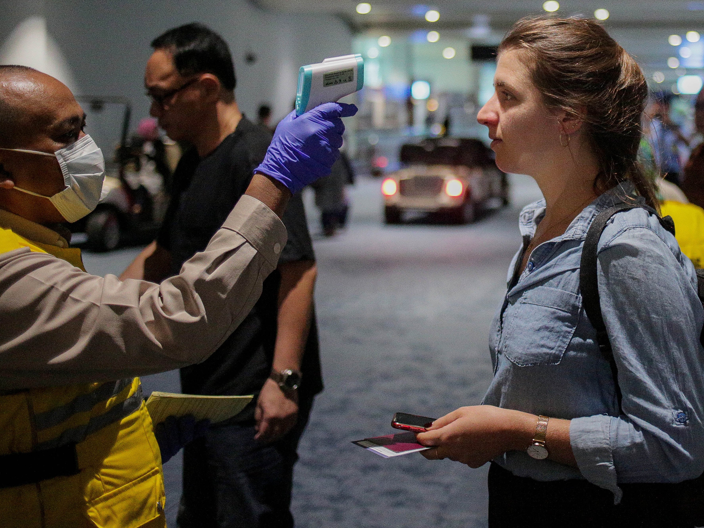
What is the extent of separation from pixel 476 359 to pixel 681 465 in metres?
3.83

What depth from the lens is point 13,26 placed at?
4.53 m

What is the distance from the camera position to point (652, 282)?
115 centimetres

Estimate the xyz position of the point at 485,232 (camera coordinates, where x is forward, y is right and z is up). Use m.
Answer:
(11.36, 2.15, 0.51)

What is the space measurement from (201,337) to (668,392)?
2.50ft

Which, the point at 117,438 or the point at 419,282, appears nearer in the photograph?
the point at 117,438

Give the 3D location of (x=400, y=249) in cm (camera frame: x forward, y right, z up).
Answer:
(966, 67, 19)

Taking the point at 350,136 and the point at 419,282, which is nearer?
the point at 419,282

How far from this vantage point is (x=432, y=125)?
95.2ft

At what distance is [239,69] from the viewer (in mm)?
13351

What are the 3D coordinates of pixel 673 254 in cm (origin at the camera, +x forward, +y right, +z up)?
(122, 56, 2)

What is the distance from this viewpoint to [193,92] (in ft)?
6.98

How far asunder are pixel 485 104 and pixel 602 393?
594 millimetres

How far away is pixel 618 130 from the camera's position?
133 cm

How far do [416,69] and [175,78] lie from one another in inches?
1297

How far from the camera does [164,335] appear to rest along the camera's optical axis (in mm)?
1098

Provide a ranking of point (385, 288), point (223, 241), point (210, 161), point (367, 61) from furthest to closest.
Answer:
point (367, 61)
point (385, 288)
point (210, 161)
point (223, 241)

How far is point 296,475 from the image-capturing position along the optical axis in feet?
11.0

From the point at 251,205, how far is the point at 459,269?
7197 mm

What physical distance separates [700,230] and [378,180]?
2169 centimetres

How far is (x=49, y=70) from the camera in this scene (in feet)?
22.9

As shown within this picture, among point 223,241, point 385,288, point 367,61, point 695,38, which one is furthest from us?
point 367,61

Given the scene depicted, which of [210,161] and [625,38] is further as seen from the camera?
[625,38]
